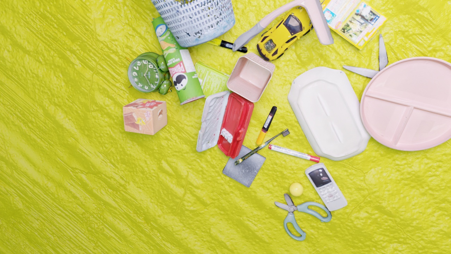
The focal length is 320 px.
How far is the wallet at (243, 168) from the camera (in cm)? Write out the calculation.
Opposite edges: (251, 150), (234, 180)
Physical size parallel to the image plane ≈ 10.3 cm
Apparent size = √((251 - 234)² + (180 - 150)²) = 34 px
Depth = focal length × physical size / apparent size = 320 × 10.3 / 34 = 96.9 cm
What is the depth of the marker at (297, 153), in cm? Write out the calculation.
Opposite edges: (268, 146), (319, 160)
Physical size parallel to the image plane ≈ 14.9 cm
Apparent size = √((319 - 268)² + (160 - 146)²) = 53 px
Depth = focal length × physical size / apparent size = 320 × 14.9 / 53 = 90.0 cm
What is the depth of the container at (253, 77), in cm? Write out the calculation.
Opposite edges: (260, 57), (239, 95)
Physical size parallel to the image plane ≈ 11.0 cm
Apparent size = √((260 - 239)² + (95 - 57)²) = 43 px
Depth = focal length × physical size / apparent size = 320 × 11.0 / 43 = 81.9 cm
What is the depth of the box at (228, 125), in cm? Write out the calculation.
Opposite edges: (236, 93), (219, 149)
Physical size parallel to the image plane ≈ 15.7 cm
Apparent size = √((236 - 219)² + (149 - 93)²) = 59 px
Depth = focal length × physical size / apparent size = 320 × 15.7 / 59 = 85.2 cm
